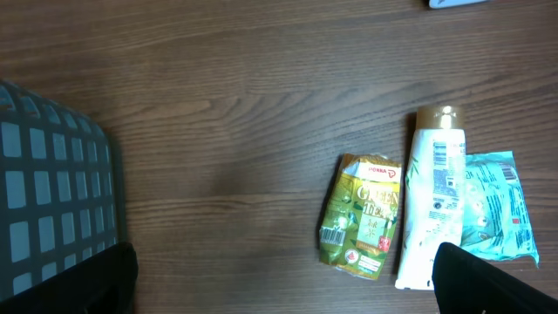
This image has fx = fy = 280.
[request] Where in 3D space is the green packet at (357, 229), relative to the camera? Use the camera axes x right, y down, z forward and give the answer in centimetres.
[reply] (8.6, 7.9, 31.0)
[request] Hey, could you tell me where the white tube sits relative to the gripper camera? Give me x, y, z in centimetres, with the axes defined as x right, y down, z forward.
[reply] (17.0, 2.3, 30.9)
